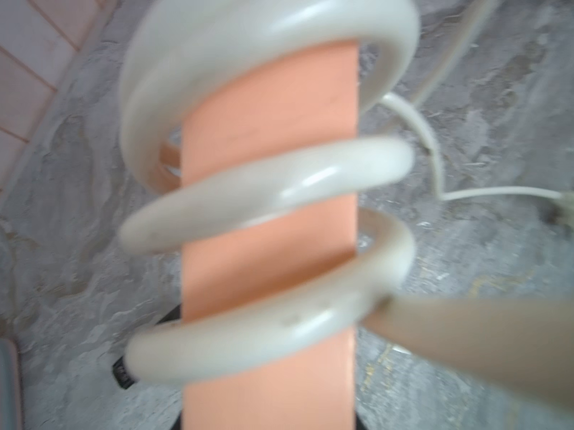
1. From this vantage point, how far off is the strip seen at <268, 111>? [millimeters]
55 millimeters
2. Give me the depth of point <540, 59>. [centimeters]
31.8 centimeters
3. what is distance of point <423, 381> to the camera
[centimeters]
24.7 centimeters
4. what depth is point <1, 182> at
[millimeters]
267 millimeters
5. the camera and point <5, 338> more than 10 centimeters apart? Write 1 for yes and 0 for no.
1
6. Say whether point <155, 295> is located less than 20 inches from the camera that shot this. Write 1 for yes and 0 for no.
1
